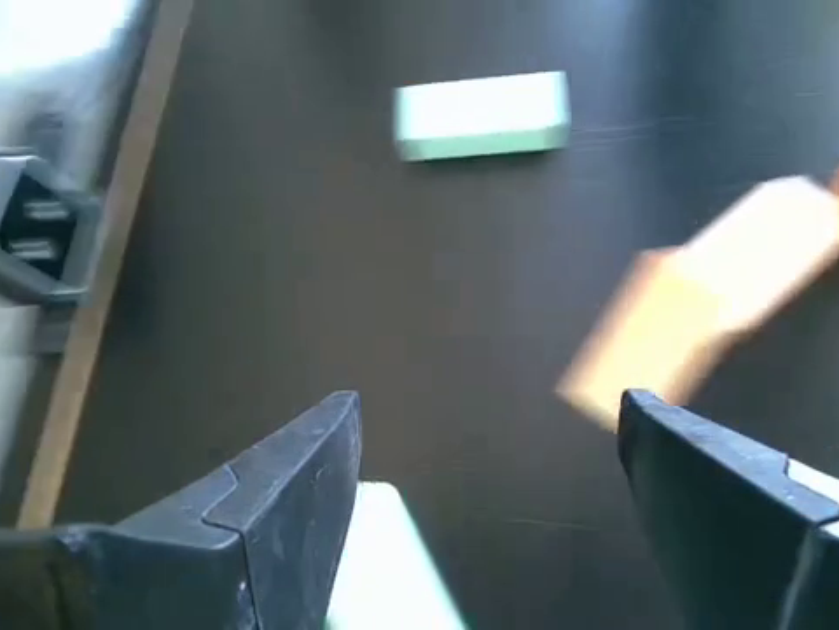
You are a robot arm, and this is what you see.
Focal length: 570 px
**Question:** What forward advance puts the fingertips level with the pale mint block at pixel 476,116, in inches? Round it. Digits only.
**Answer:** 6

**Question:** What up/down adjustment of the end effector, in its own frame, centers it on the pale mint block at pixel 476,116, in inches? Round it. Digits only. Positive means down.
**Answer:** -2

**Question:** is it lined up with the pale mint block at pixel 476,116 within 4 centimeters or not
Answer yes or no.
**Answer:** no

